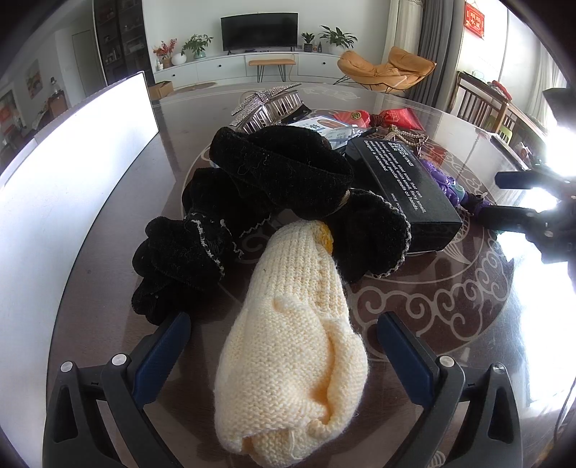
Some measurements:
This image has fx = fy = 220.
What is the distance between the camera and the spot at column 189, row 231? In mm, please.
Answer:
Approx. 107 mm.
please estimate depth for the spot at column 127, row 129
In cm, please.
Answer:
Approx. 18.8 cm.
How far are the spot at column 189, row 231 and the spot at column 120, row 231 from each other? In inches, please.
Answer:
Approx. 4.2 in.
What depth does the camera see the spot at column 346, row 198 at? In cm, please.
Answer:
Approx. 10.1 cm.
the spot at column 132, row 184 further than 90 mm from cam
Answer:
Yes.
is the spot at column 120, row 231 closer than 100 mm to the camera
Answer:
No.
